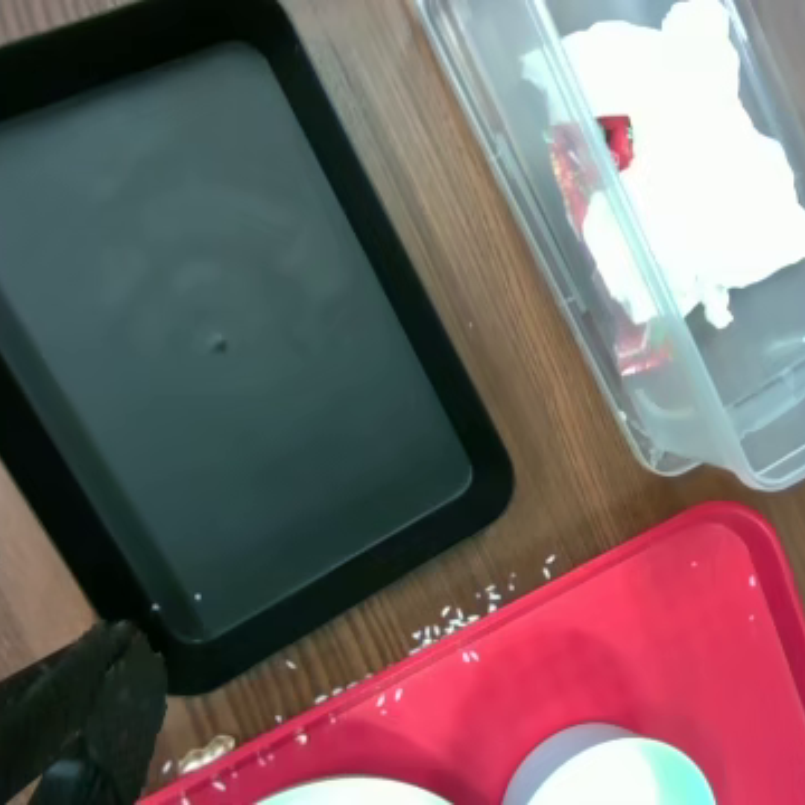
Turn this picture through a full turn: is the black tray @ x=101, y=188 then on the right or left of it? Left
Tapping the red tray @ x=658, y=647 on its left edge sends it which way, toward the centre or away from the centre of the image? Away from the centre
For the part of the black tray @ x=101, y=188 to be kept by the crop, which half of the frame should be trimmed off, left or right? Right
